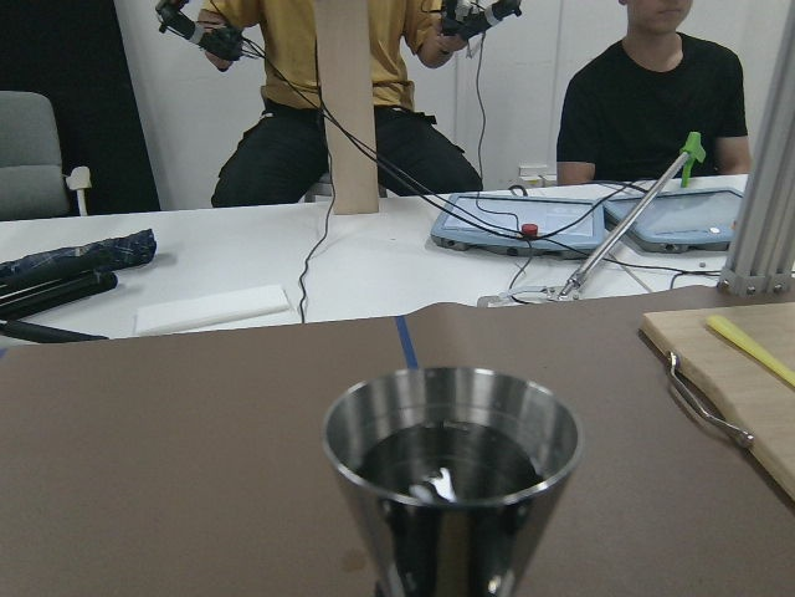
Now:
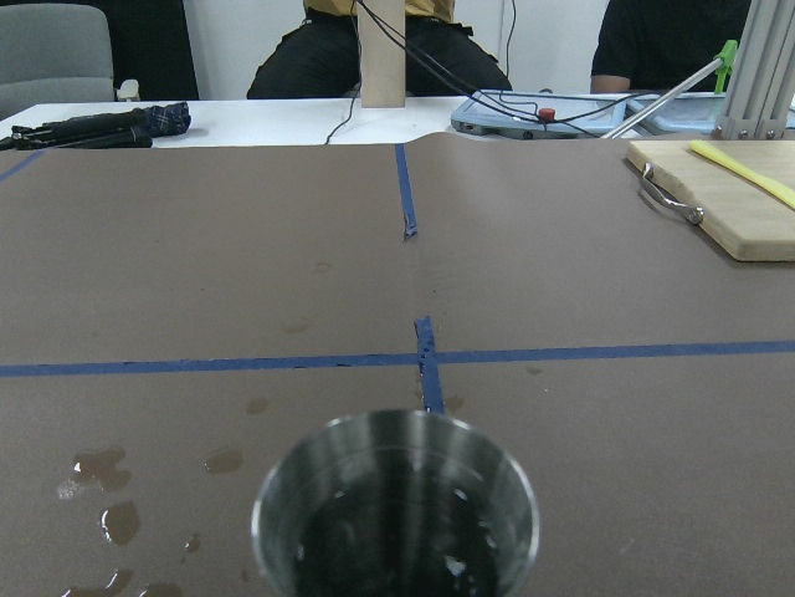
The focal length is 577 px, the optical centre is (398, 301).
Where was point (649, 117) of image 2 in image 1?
[630, 227]
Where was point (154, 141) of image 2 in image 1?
[119, 275]
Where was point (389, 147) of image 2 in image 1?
[389, 321]
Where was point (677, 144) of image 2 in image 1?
[693, 317]
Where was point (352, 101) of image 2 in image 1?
[326, 209]
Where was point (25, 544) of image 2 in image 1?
out of view
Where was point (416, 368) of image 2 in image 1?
out of view
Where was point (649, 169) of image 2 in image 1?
[675, 361]
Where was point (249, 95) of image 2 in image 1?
[214, 201]
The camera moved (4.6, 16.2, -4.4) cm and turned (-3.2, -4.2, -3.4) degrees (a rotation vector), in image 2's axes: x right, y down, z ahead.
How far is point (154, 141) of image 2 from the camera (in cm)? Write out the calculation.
In image 1: (119, 275)
Lens distortion: small
With the camera's turn undone = (119, 275) rotated by (3.2, 4.2, 3.4) degrees = (171, 229)
Parallax in y = 229 - 141 = 88 px
Pixels from centre = 229 - 301 = -72 px
Depth = (focal length * move down - pixels from centre * move ahead) / parallax = (577 * 16.2 - (-72) * (-4.4)) / 88 = (9347.4 - 316.8) / 88 = 9030.6 / 88 = 102.6 cm
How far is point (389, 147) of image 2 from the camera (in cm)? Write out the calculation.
In image 1: (389, 321)
Lens distortion: small
With the camera's turn undone = (389, 321) rotated by (3.2, 4.2, 3.4) degrees = (431, 289)
Parallax in y = 289 - 147 = 142 px
Pixels from centre = 289 - 301 = -12 px
Depth = (focal length * move down - pixels from centre * move ahead) / parallax = (577 * 16.2 - (-12) * (-4.4)) / 142 = (9347.4 - 52.8) / 142 = 9294.6 / 142 = 65.5 cm
